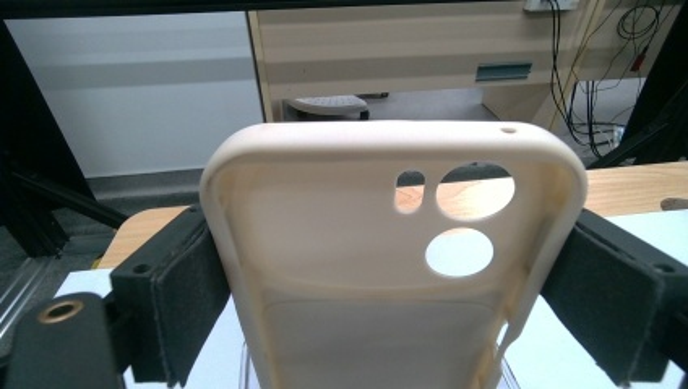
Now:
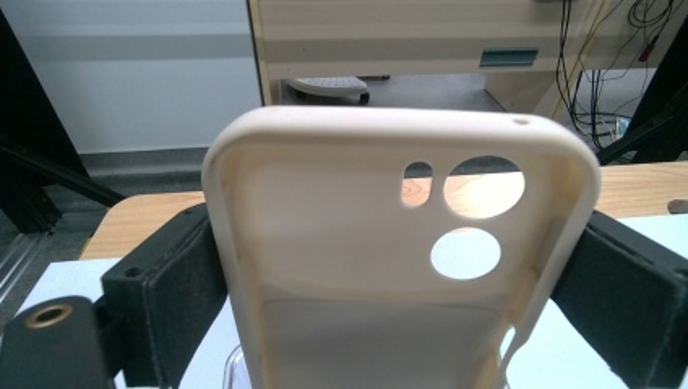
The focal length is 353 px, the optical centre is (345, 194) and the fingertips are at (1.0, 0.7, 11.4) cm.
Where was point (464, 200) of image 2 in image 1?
[463, 204]
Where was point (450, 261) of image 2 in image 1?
[444, 260]
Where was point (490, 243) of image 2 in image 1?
[483, 242]
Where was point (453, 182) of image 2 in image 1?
[452, 188]
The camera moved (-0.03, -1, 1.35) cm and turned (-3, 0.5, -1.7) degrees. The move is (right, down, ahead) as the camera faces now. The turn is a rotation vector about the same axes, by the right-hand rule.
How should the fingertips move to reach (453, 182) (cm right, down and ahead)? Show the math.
Same point in image 1: (452, 188)
Lens distortion: small
With the camera's turn undone = (452, 188) rotated by (3, -0.5, 1.7) degrees = (449, 173)
Shift in y = 173 - 182 = -9 px, too small to triangulate
Depth ≈ 36.2 cm
Right of the camera = (x - centre x) × depth / focal length = (453 - 345) × 36.2 / 353 = 11.1 cm
Down from the camera = (y - centre y) × depth / focal length = (182 - 194) × 36.2 / 353 = -1.2 cm
From the fingertips = (right, down, depth) - fingertips = (11.1, -1.2, 36.2) - (1.0, 0.7, 11.4) = (10.1, -1.9, 24.8) cm
Would closing now pinch that exact spot? no
